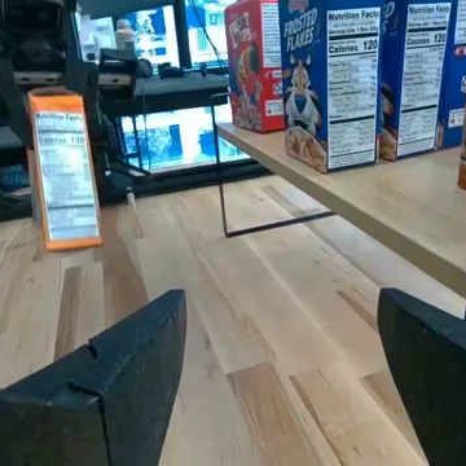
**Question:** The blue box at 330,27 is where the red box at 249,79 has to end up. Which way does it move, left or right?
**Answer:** right

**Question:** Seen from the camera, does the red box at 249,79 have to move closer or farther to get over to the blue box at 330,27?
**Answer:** closer

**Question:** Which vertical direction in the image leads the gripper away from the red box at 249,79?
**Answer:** down

